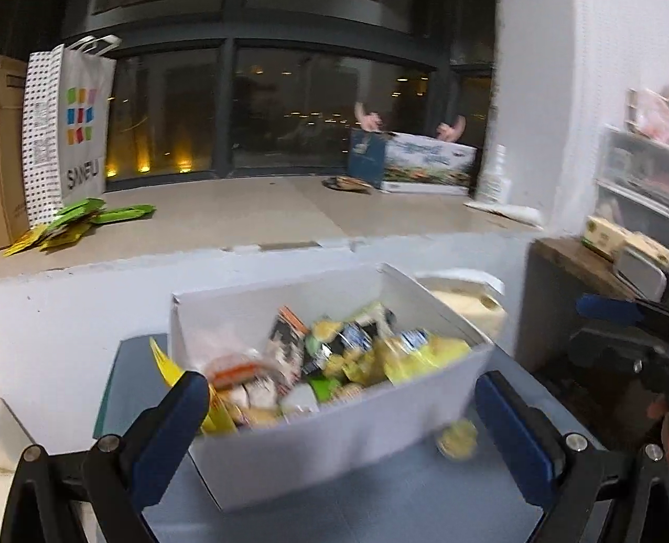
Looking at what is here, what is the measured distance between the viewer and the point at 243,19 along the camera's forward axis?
67.7 cm

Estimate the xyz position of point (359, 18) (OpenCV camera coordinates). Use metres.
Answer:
(0.071, -0.811, 0.794)

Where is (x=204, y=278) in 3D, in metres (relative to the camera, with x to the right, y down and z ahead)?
(-0.186, 0.009, 0.434)

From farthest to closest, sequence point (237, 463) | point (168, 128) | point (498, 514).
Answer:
1. point (168, 128)
2. point (498, 514)
3. point (237, 463)

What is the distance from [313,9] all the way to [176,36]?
0.41m

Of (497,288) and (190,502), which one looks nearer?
(190,502)

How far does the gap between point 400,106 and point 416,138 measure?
0.31 metres

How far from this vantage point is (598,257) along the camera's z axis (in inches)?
23.19

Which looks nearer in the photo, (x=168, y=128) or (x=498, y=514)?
(x=498, y=514)

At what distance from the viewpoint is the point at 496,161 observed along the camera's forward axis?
77.9 centimetres

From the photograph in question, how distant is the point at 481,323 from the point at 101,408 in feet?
2.17

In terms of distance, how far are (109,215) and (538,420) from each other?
0.66 metres

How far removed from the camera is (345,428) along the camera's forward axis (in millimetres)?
226

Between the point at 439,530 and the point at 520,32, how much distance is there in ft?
3.54

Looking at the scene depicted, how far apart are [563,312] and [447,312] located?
857mm

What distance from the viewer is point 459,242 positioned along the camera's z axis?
575mm

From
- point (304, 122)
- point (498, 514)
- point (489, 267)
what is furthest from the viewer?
point (304, 122)

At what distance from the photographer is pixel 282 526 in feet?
0.71

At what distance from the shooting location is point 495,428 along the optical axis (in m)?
0.08

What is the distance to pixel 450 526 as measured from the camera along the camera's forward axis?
0.21m

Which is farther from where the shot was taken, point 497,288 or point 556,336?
point 556,336

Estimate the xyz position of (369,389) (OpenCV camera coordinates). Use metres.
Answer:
(0.036, 0.122, 0.319)

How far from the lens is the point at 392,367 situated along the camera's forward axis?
27.1 centimetres
